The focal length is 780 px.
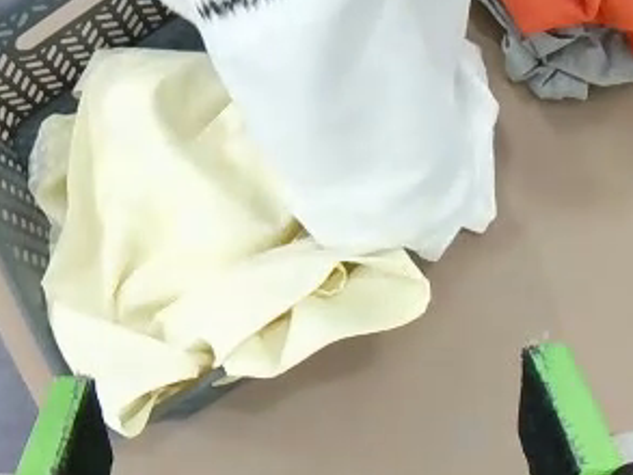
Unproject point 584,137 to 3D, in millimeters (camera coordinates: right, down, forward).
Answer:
(202, -72, 564)

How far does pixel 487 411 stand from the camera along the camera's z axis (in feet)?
1.74

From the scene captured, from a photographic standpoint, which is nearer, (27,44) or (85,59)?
(27,44)

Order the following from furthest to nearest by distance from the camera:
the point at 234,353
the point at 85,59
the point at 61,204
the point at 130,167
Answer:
the point at 85,59 → the point at 61,204 → the point at 130,167 → the point at 234,353

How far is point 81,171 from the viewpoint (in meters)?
0.52

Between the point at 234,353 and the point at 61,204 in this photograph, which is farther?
the point at 61,204

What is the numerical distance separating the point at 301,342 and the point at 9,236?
0.22 meters

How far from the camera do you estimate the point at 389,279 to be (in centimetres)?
42.0

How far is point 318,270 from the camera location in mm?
413

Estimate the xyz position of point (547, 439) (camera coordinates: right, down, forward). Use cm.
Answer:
(3.7, 3.3, 12.1)

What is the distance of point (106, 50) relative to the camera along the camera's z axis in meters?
0.57

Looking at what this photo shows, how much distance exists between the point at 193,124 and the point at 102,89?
0.08 meters

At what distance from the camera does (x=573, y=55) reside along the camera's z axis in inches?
21.76

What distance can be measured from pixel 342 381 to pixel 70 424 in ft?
1.40

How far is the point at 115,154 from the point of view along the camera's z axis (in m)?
0.51

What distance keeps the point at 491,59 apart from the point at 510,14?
5.1 centimetres

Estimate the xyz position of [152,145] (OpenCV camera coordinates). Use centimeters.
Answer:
(-10.5, -5.8, 49.1)

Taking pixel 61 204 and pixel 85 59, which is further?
pixel 85 59

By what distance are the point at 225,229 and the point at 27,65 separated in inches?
9.17

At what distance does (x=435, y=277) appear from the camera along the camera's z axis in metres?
0.56

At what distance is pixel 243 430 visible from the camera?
550 millimetres

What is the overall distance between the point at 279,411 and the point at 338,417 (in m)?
0.04

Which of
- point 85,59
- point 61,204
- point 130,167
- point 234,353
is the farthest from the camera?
point 85,59
